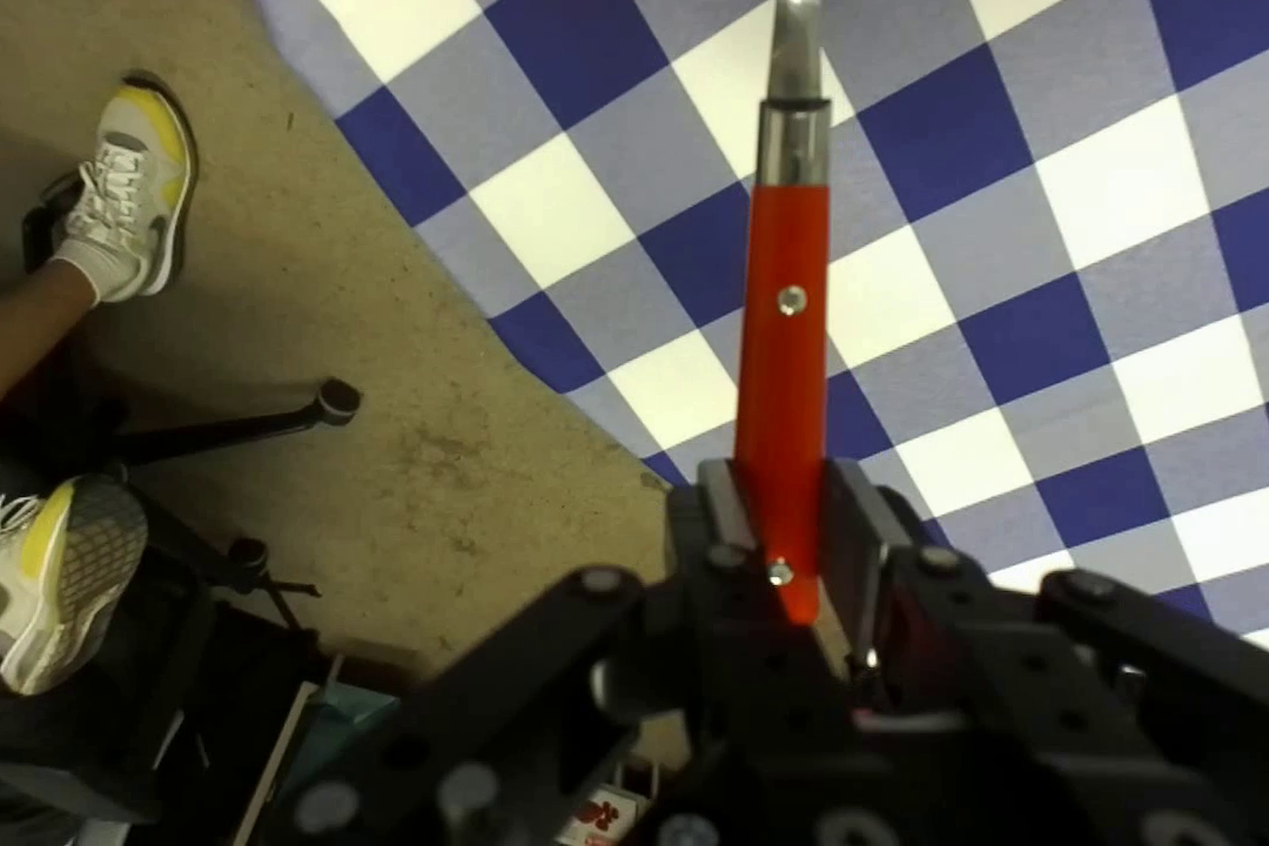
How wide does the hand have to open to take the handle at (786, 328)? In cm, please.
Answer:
1.5 centimeters
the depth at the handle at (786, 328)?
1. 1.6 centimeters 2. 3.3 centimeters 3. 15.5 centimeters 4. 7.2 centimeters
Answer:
3
